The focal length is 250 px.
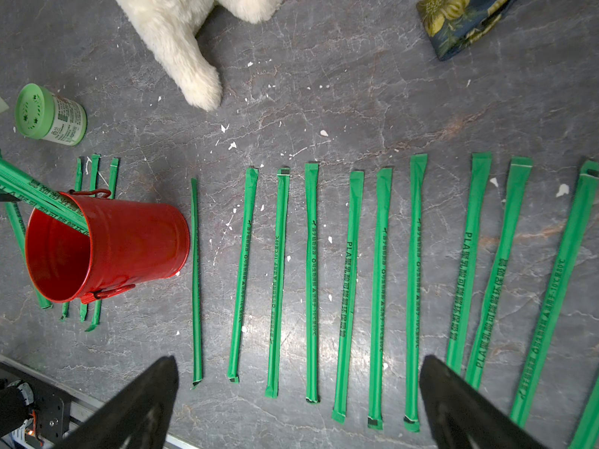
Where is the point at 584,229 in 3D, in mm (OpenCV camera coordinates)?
(226, 4, 196)

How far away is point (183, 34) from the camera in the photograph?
0.826ft

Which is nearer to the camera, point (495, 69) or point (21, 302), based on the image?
point (495, 69)

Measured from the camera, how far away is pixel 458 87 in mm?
226

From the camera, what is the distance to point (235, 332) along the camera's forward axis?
295 mm

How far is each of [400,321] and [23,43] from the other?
0.713 m

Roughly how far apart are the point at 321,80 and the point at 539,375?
0.319m

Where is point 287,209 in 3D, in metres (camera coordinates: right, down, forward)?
(-0.013, -0.015, 0.277)

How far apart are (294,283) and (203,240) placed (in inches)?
5.00

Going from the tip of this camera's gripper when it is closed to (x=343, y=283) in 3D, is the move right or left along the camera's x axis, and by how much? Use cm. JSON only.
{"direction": "right", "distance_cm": 4.3}

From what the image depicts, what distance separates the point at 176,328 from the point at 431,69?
1.295ft

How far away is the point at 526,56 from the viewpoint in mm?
210

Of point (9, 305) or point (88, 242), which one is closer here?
point (88, 242)

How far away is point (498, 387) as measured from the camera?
0.215 meters

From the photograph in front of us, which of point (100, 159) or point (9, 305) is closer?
point (100, 159)

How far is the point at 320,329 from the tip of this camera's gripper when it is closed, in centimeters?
17.9

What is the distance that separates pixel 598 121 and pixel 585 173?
0.039 metres

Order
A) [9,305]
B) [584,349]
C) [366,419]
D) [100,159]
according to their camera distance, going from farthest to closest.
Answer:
[9,305] > [100,159] > [366,419] > [584,349]

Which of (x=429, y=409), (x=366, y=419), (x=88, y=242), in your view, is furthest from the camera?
(x=88, y=242)

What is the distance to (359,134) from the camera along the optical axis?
25.4 cm

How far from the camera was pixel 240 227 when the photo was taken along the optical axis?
0.973 ft

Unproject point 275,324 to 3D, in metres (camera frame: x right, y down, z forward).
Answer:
(-0.027, 0.104, 0.280)

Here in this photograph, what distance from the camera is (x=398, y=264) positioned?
0.790 ft

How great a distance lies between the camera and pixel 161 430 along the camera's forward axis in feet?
0.238

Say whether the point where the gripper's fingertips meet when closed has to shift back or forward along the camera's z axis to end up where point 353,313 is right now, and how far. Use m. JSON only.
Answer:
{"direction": "forward", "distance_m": 0.159}

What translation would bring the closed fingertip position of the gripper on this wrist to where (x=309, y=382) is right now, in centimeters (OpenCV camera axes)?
(0.9, 10.5, 17.0)

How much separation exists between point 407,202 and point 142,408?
23.3cm
